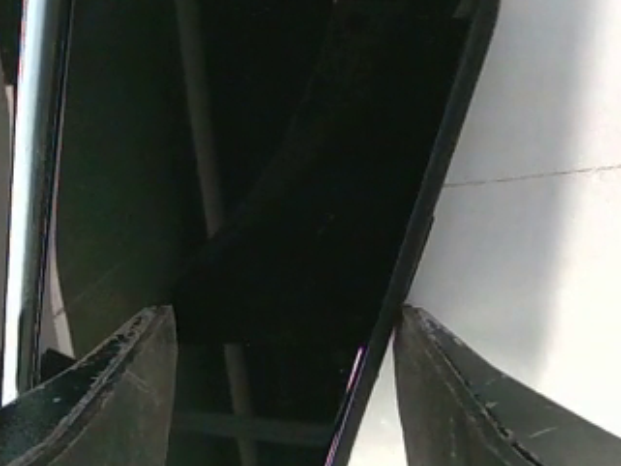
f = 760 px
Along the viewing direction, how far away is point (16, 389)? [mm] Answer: 177 millimetres
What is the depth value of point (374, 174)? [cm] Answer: 13.7 centimetres
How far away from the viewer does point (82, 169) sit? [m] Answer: 0.152 metres
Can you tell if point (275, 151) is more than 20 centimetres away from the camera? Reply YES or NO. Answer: NO
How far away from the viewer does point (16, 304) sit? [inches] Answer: 6.7 inches
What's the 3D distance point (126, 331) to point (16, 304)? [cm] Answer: 5.5 centimetres
